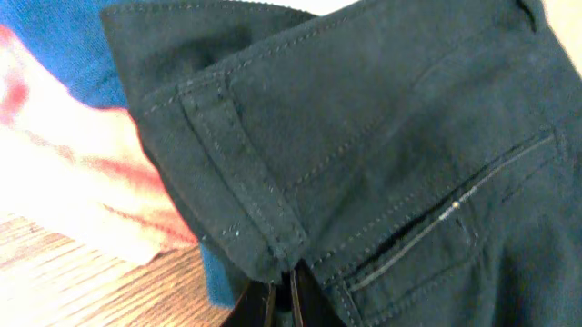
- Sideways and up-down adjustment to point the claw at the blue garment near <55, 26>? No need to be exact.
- Left 9 cm, up 7 cm.
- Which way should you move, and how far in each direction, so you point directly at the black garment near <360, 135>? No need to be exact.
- Right 4 cm, up 2 cm.
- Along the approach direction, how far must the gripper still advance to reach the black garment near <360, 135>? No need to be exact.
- 7 cm.
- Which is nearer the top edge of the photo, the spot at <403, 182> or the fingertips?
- The spot at <403, 182>.
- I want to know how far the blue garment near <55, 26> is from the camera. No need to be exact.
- 11 cm.
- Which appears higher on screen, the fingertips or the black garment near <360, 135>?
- The black garment near <360, 135>.
